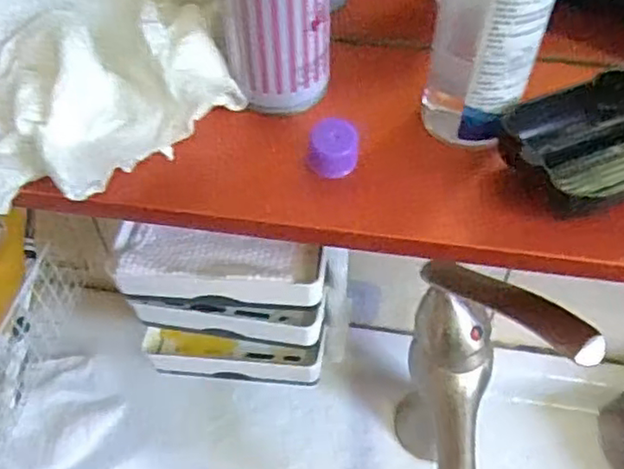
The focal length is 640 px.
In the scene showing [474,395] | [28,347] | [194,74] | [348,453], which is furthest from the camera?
[348,453]

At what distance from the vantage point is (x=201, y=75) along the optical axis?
0.266m

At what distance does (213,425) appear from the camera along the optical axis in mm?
520

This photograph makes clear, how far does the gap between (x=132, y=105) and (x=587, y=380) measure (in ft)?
1.312

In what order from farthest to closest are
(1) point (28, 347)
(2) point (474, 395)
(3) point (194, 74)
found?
(1) point (28, 347)
(2) point (474, 395)
(3) point (194, 74)

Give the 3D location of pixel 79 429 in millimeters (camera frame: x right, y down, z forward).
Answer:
(-176, 147, 481)

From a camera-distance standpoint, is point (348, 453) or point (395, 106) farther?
point (348, 453)

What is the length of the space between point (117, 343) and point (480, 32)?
1.312 ft

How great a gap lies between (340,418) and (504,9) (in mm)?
354

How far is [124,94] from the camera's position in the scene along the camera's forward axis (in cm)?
27.2

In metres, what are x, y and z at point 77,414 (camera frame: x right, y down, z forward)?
(-0.178, 0.136, 0.482)

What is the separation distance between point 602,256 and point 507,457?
12.50 inches

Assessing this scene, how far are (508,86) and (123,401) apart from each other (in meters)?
0.390

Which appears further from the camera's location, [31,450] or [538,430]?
[538,430]

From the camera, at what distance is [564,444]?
0.491 meters

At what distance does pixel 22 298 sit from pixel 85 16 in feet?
0.672

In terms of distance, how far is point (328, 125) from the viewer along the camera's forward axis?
0.830 ft

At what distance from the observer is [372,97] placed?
0.292 metres

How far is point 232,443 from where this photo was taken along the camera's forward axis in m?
0.512

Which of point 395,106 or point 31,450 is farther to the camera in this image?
point 31,450

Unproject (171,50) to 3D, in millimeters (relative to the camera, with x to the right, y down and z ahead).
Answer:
(-57, -75, 260)

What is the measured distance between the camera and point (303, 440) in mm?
493

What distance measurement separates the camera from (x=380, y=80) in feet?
0.983
